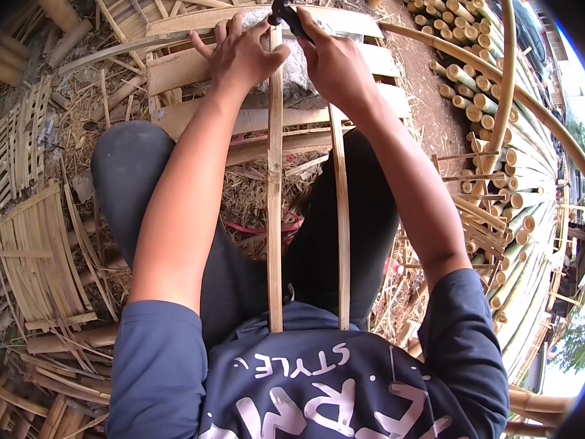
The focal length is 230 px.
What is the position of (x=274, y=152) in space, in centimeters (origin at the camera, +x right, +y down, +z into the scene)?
(-2.3, -8.9, 29.0)

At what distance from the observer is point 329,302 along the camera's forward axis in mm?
384

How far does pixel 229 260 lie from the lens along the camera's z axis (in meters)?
0.350

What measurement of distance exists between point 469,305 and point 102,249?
0.878 metres

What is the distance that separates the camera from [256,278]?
0.399m

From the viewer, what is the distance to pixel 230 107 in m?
0.235

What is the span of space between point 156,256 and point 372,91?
289 millimetres

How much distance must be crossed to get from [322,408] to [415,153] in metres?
0.291

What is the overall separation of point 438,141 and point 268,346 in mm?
1333

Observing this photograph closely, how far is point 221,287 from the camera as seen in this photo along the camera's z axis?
1.048 ft

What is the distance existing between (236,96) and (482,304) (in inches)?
15.32

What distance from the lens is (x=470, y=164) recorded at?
3.622ft

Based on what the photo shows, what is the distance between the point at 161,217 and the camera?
0.188 metres

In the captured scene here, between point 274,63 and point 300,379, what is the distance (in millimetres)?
415

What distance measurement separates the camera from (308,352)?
0.879 feet

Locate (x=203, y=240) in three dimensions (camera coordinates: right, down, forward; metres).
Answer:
(-0.095, 0.022, 0.229)

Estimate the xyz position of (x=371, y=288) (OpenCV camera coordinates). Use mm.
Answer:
(145, 123, 377)

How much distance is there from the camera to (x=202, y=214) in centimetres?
22.4
